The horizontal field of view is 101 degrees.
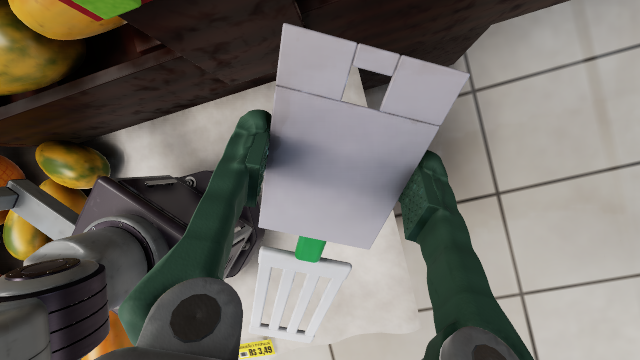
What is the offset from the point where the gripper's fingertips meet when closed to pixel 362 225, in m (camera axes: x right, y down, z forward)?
(0.014, 0.037, 0.017)

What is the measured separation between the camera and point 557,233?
3.684 ft

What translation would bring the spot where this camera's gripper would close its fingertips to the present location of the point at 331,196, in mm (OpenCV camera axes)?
(-4, 20, 5)

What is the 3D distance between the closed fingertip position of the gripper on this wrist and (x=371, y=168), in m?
0.018

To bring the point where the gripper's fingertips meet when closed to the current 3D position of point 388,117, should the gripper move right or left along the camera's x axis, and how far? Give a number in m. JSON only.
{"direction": "right", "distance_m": 0.018}

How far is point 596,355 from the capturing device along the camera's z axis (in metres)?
1.130

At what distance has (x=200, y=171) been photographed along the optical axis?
53.4 centimetres

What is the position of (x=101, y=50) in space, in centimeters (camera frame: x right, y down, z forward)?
(-36.3, -21.5, 44.2)

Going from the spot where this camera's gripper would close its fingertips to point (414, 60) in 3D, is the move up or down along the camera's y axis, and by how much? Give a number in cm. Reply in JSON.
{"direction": "up", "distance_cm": 3.1}

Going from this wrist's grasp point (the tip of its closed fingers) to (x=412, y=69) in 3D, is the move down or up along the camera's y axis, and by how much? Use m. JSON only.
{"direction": "up", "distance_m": 0.029}

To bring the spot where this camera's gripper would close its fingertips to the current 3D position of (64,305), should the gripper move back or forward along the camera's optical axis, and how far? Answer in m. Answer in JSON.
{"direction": "forward", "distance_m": 0.073}

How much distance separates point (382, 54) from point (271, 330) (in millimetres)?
262

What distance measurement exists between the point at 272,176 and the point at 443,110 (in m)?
0.082

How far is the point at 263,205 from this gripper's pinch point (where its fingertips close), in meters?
0.050

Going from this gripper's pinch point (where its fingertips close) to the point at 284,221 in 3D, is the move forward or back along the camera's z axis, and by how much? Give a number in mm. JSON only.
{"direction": "forward", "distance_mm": 19}

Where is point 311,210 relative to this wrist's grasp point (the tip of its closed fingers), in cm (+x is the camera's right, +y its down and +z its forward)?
(-1.5, 2.8, 1.2)

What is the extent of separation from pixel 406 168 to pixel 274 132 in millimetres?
63

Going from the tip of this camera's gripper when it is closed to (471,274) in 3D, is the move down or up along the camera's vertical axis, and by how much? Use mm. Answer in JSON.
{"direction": "down", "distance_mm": 40}

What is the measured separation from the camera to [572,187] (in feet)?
3.623

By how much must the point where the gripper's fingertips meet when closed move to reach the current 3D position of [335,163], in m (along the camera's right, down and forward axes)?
(-0.003, 0.004, -0.009)
